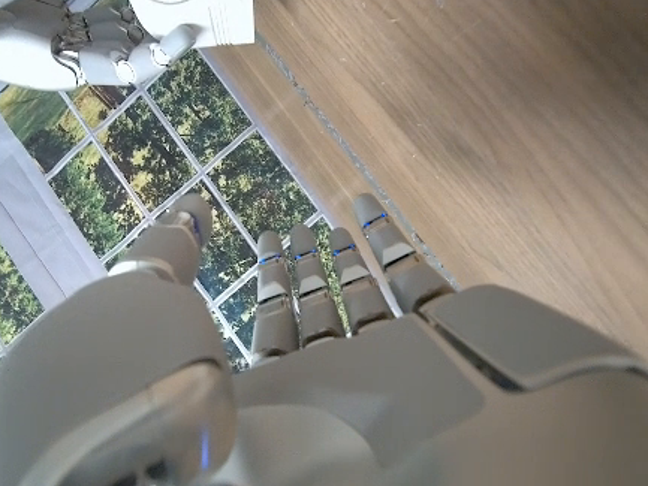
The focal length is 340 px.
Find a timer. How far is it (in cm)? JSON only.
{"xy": [196, 6], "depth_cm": 23.6}
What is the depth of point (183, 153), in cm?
65.1
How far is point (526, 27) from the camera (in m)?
0.122
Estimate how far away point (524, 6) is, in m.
0.119
